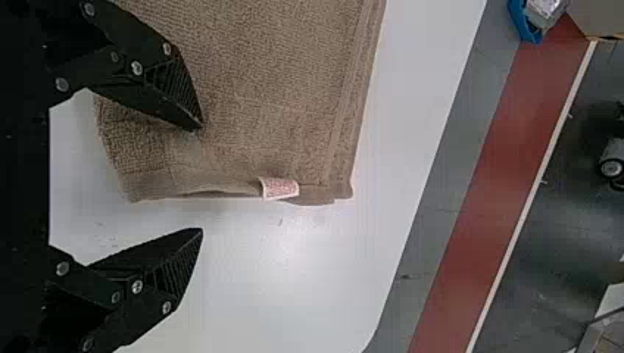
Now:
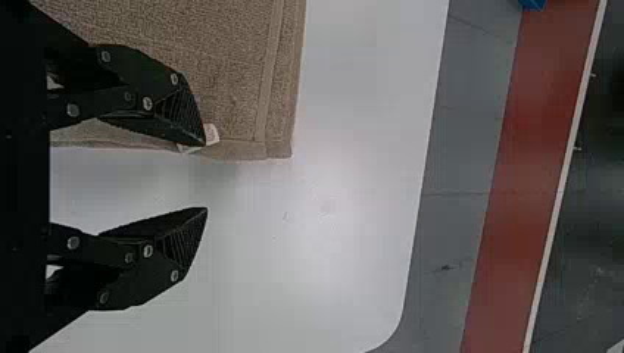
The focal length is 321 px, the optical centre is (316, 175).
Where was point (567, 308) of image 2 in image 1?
[507, 327]
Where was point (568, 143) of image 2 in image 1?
[537, 176]
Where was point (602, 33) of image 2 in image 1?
[584, 78]
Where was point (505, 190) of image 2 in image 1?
[473, 211]
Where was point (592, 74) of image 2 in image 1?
[569, 115]
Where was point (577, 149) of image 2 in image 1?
[544, 182]
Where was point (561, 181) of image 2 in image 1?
[524, 210]
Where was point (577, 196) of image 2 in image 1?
[536, 226]
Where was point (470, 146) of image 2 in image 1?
[449, 164]
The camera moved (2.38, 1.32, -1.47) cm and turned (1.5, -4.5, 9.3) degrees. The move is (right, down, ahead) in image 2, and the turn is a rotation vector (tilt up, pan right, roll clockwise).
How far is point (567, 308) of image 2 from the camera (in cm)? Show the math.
Match in image 1: (507, 327)
Lens distortion: small
With the camera's turn undone = (507, 327) rotated by (-1.5, 4.5, -9.3) degrees = (570, 309)
Disparity in x = 570 - 567 = 3 px, too small to triangulate
Depth ≈ 271.6 cm
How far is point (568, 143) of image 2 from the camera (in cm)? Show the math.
Match in image 1: (537, 176)
Lens distortion: small
With the camera's turn undone = (537, 176) rotated by (-1.5, 4.5, -9.3) degrees = (574, 145)
Disparity in x = 574 - 568 = 6 px, too small to triangulate
Depth ≈ 221.7 cm
